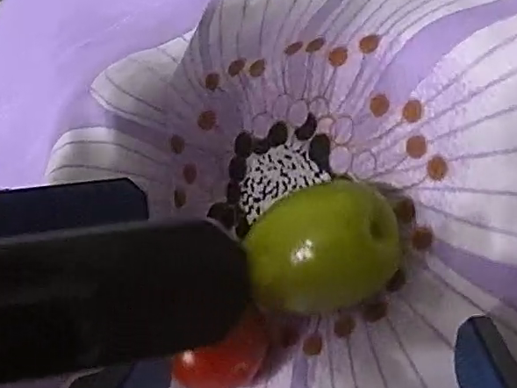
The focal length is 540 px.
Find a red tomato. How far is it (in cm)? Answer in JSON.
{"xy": [226, 365], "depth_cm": 13.5}
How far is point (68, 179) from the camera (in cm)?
19.4
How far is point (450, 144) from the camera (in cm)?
13.8
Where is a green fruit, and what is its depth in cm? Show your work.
Pixel: (324, 250)
Opposite edges: (306, 188), (339, 308)
Apparent size = sqrt((339 - 306)^2 + (308 - 188)^2) = 124 px
True size: about 3.1 cm
Distance from the camera = focal length * true size / apparent size = 540 * 3.1 / 124 = 13.5 cm
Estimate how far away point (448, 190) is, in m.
0.139
